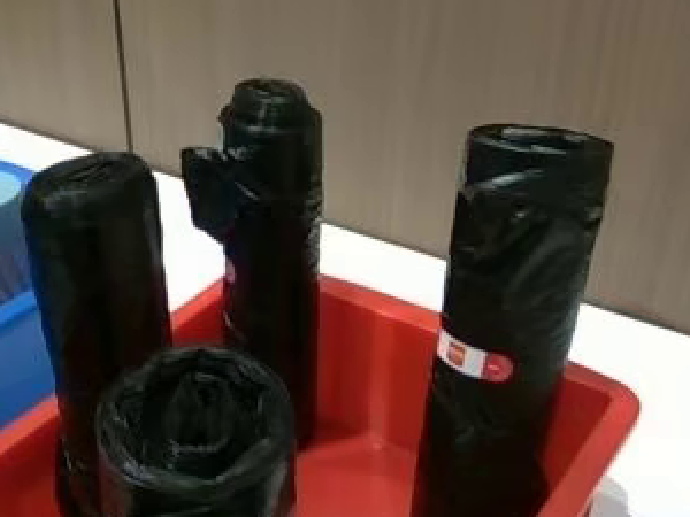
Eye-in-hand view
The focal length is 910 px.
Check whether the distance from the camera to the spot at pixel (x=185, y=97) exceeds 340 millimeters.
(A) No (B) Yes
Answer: B
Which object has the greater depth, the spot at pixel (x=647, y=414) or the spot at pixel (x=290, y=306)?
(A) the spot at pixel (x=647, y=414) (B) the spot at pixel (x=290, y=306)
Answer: A
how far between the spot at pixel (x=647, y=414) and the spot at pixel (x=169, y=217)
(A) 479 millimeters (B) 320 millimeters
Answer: B
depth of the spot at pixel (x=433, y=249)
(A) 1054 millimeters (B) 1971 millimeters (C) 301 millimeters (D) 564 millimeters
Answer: D
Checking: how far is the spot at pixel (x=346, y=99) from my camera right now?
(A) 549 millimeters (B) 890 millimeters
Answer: A
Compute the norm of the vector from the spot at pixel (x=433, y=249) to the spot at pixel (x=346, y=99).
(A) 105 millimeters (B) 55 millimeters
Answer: A
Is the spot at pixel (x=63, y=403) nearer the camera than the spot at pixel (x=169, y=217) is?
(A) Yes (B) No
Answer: A
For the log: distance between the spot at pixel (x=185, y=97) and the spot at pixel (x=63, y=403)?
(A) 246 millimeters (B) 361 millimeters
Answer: B
